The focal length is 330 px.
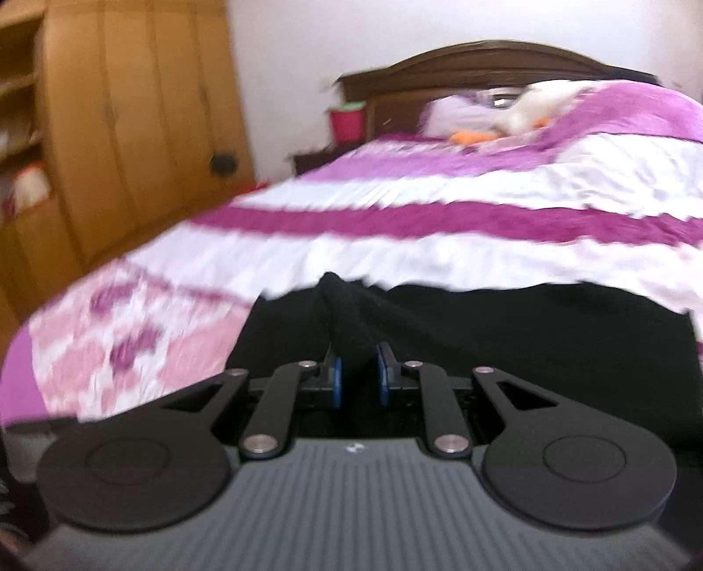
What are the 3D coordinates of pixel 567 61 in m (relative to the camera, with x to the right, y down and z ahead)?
(1.263, -1.256, 1.334)

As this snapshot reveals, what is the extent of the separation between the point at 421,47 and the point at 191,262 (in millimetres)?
1978

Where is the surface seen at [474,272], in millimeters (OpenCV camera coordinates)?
(136, 1, 359)

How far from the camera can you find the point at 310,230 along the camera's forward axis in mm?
610

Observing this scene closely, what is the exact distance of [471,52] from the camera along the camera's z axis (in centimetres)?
157.6

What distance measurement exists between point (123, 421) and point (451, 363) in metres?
0.211

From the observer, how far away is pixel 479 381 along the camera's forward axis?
81 millimetres

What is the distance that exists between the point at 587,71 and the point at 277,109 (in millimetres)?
2272

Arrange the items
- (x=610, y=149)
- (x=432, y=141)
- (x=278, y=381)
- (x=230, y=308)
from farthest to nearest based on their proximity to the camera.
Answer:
(x=432, y=141) > (x=610, y=149) > (x=230, y=308) > (x=278, y=381)

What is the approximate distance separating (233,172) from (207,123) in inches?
18.34

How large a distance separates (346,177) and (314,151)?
996 millimetres

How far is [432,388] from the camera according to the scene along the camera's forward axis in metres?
0.080

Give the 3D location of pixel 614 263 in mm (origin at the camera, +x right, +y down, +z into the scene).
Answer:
(315, -10, 307)

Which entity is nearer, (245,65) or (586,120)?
(586,120)

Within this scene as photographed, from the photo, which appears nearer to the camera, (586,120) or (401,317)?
(401,317)

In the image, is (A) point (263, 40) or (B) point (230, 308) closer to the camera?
(B) point (230, 308)

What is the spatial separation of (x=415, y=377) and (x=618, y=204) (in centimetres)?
65.2

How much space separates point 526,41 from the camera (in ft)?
4.656

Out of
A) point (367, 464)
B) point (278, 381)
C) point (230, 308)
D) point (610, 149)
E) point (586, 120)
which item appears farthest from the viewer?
point (586, 120)

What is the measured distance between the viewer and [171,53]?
1663 millimetres

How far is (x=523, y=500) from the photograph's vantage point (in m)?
0.038

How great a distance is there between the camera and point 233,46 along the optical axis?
217.8cm

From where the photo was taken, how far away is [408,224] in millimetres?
549
